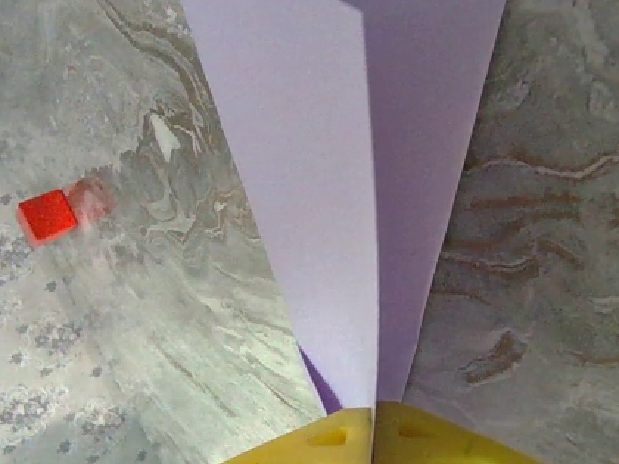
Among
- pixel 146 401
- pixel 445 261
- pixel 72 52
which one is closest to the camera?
pixel 445 261

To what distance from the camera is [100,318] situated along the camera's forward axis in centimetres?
56.9

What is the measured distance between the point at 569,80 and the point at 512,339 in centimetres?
5.4

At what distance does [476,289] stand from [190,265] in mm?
171

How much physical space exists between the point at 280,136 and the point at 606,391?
78mm

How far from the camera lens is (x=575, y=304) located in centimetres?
9.3

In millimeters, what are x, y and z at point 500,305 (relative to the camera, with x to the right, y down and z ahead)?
(37, 14, 108)

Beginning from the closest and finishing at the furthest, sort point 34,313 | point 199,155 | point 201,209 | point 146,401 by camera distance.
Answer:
point 199,155, point 201,209, point 146,401, point 34,313

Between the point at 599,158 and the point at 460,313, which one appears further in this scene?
the point at 460,313

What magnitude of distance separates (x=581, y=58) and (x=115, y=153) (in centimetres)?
24.4

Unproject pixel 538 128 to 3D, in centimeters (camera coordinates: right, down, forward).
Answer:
(3.5, -1.6, 8.4)

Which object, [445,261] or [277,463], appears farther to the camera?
[445,261]

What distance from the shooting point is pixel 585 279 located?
0.089 metres

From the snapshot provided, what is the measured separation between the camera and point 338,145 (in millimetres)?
101

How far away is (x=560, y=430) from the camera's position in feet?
0.359

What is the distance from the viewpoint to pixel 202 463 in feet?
1.549

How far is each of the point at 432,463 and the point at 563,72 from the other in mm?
55

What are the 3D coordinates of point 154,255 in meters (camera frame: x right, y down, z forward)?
(-0.079, 0.012, 0.305)

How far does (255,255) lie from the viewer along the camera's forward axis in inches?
7.72

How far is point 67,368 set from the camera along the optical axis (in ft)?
2.300

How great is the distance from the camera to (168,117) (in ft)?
0.674

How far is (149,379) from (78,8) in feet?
1.112

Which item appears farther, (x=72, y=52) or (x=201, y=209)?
(x=72, y=52)
